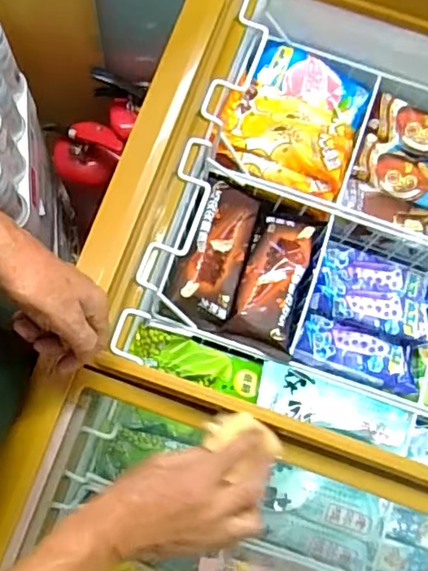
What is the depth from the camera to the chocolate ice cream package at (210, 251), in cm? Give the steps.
Opposite edges: (238, 189), (198, 311)
True span across the line of sight ≈ 16.7 cm
Span in the image = √((238 - 198)² + (311 - 189)²) = 128 px
Focal length ≈ 570 px
Distance from the camera = focal length · true span / span in the image = 570 · 16.7 / 128 = 74.4 cm
